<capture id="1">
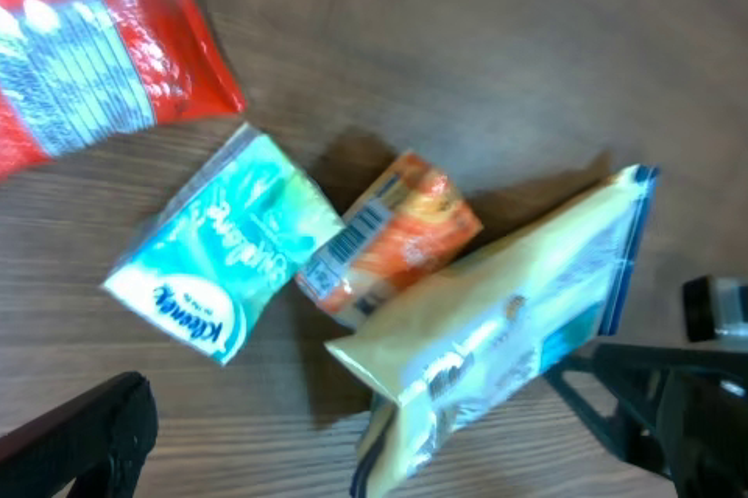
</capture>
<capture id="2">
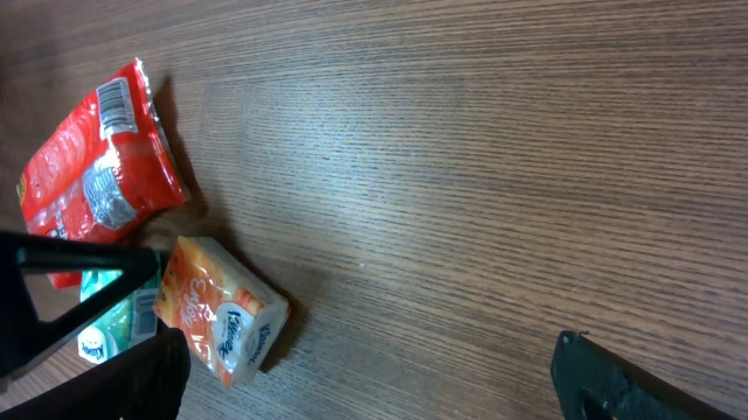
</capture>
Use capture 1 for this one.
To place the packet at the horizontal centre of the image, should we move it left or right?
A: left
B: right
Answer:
B
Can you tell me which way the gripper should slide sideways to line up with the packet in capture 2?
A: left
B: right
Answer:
A
